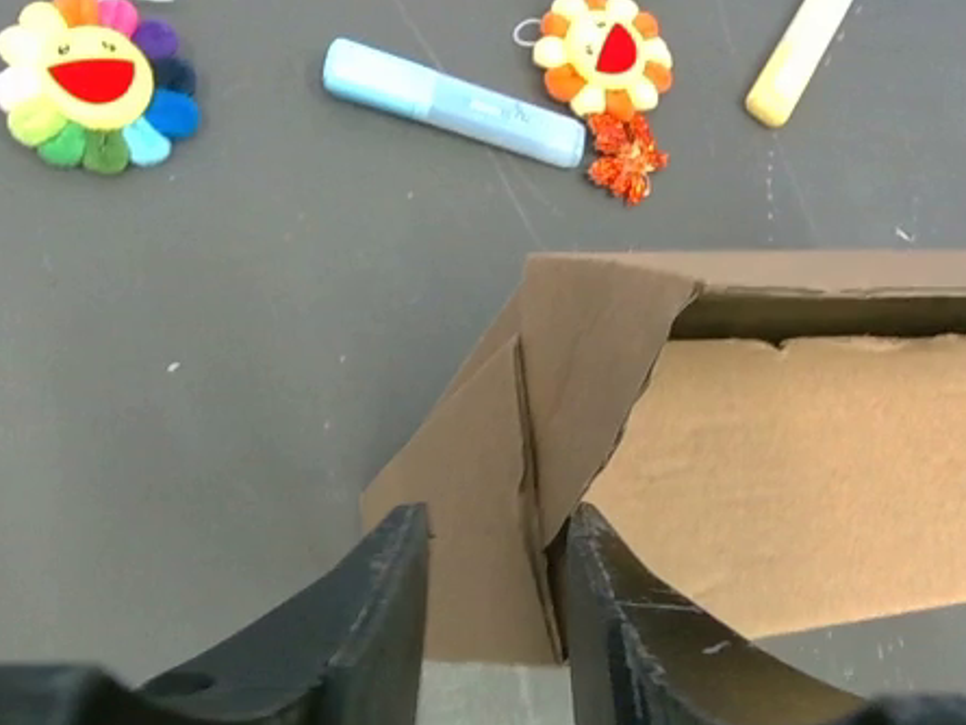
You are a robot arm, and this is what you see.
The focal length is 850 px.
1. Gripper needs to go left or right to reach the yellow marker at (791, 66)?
right
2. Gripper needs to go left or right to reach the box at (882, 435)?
right
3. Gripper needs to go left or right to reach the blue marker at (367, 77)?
left
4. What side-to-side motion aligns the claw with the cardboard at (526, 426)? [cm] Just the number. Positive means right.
+0.6
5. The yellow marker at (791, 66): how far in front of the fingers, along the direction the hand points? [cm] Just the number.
33.9
